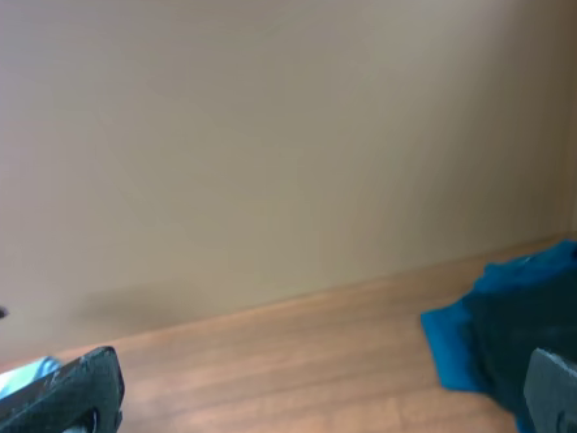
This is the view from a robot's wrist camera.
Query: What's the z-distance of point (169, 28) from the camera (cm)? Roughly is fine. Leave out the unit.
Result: 62
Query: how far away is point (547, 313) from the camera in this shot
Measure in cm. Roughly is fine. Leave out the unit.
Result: 61
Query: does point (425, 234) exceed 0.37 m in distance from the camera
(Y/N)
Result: Y
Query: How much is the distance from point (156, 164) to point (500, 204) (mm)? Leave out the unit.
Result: 623
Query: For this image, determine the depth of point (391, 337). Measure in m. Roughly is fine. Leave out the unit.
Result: 0.71
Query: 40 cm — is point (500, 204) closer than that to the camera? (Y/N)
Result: N
